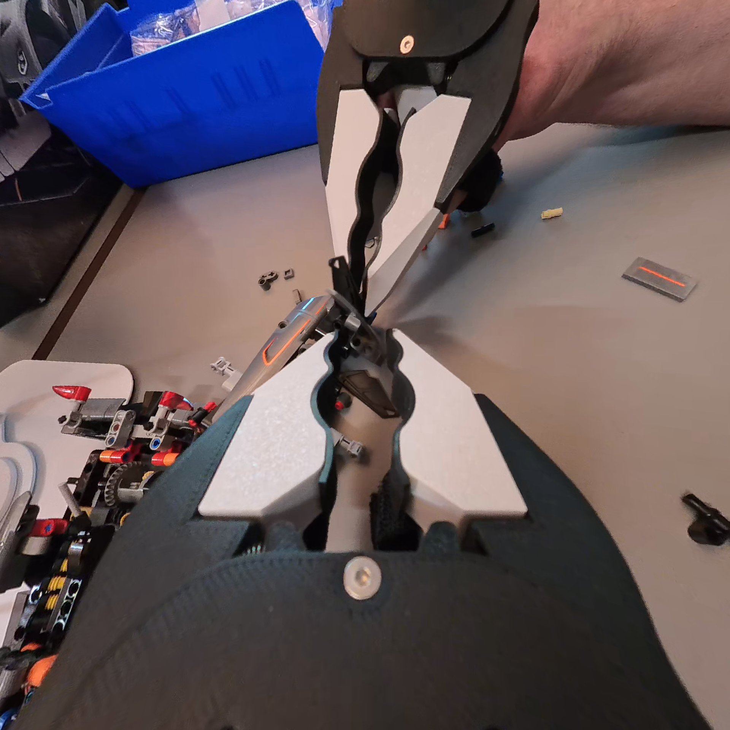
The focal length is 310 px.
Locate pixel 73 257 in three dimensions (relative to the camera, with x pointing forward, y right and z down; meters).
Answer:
(0.345, -0.328, -0.120)

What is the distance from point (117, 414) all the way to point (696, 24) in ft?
1.285

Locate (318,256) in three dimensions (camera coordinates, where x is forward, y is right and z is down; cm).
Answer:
(25.6, -3.9, -9.1)

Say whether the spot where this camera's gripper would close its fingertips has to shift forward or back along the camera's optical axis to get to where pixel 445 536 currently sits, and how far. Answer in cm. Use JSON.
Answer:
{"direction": "back", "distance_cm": 9.4}

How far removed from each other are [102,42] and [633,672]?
2.075 ft

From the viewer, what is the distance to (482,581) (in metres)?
0.049

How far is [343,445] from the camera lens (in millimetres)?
179

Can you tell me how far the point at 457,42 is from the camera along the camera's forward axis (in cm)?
11.8

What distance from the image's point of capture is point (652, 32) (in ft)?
0.527

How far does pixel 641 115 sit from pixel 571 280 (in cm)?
11.7

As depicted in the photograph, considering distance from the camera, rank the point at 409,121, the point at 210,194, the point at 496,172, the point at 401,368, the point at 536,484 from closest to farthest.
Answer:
the point at 536,484 → the point at 401,368 → the point at 409,121 → the point at 496,172 → the point at 210,194

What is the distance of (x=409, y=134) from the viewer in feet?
0.445

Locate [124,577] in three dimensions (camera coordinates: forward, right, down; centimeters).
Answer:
(5.3, -4.1, 3.7)

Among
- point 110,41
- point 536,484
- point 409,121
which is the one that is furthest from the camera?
point 110,41

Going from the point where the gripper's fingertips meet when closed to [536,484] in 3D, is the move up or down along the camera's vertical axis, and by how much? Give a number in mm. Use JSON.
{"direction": "down", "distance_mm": 42}

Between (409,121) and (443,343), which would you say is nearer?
(409,121)

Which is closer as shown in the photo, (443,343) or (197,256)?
(443,343)

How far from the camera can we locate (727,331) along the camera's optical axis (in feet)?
0.530

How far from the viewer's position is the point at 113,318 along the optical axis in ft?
0.937

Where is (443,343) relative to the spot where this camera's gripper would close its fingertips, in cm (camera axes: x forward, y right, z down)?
(4.6, 5.0, 0.2)

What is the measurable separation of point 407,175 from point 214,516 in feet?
0.488

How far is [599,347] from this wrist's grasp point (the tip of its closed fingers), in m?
0.135

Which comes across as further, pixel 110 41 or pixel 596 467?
pixel 110 41

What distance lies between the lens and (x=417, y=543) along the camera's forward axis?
155 millimetres

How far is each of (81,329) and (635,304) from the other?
0.440 metres

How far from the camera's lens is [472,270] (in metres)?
0.215

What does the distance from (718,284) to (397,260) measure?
18.4 cm
